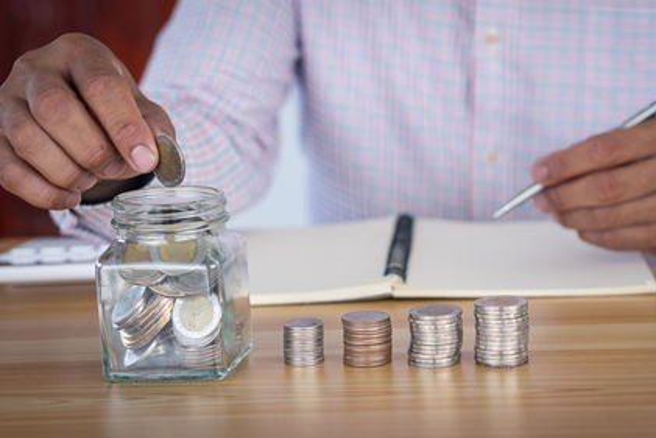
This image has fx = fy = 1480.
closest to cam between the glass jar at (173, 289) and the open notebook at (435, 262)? The glass jar
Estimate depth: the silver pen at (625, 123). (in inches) 35.7 inches
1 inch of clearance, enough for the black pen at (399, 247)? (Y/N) Y
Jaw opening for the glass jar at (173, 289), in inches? 2.8 inches
